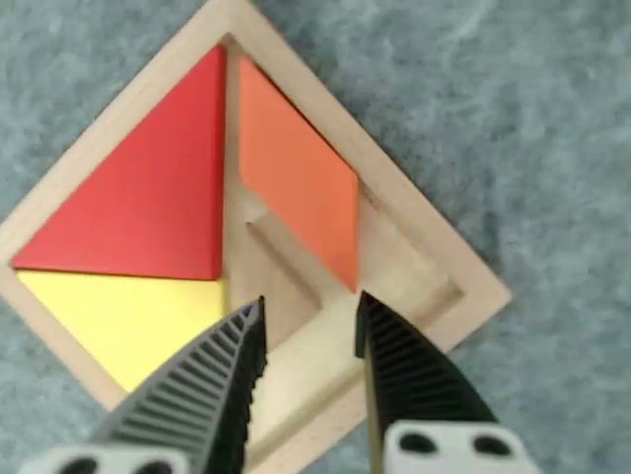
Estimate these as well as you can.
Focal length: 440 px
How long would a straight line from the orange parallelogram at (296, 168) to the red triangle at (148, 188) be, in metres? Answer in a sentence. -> The orange parallelogram at (296, 168) and the red triangle at (148, 188) are 0.047 m apart.
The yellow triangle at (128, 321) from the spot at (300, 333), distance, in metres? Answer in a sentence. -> The spot at (300, 333) lies at a distance from the yellow triangle at (128, 321) of about 0.057 m.
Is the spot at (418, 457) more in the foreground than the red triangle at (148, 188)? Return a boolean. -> true
